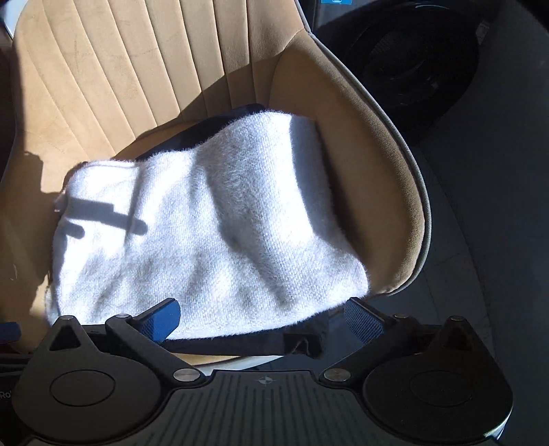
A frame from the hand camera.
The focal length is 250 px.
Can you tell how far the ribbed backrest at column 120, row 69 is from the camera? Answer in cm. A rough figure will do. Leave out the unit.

25

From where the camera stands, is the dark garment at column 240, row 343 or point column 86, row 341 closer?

point column 86, row 341

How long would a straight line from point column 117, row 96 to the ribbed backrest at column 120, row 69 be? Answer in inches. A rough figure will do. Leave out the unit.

2

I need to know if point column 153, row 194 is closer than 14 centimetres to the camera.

no

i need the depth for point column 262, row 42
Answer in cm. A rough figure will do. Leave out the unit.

24

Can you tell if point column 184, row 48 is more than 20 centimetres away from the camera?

yes

